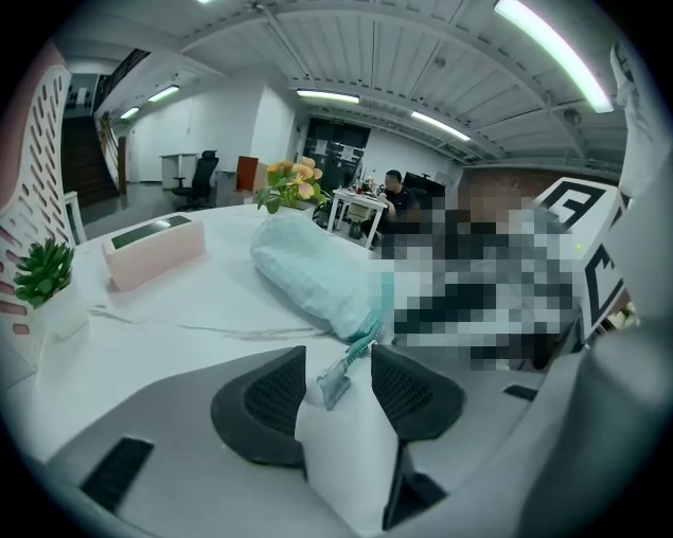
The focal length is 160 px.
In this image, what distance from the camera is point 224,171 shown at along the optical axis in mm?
2138

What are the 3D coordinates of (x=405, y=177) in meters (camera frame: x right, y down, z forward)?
(1.787, -2.390, 3.635)

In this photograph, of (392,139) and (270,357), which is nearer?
(270,357)

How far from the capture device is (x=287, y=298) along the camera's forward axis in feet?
0.557

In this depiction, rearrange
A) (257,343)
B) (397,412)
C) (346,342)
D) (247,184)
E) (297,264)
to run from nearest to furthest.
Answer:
(397,412), (257,343), (346,342), (297,264), (247,184)

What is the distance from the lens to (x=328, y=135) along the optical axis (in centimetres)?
362.3

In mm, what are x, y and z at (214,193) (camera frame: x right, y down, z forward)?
(-2132, -1324, 2251)

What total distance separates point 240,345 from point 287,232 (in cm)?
12.9

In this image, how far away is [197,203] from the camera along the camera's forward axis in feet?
6.945

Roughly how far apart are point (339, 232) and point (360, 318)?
8.960ft

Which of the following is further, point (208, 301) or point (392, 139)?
point (392, 139)

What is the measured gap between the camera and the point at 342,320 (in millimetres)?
138

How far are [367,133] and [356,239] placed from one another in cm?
325.3

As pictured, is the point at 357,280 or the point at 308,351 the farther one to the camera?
the point at 357,280

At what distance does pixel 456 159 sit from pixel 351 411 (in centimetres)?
540.7

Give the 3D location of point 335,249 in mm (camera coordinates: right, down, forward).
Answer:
(-2, -29, 237)

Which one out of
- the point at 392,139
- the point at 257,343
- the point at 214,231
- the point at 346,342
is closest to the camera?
the point at 257,343

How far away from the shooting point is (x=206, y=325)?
0.114 meters

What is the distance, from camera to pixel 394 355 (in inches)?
3.00

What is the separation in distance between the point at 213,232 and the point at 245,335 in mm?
235

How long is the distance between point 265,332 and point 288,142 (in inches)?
176.07

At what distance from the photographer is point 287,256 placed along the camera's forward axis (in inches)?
6.77

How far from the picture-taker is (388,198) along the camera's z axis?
6.324ft
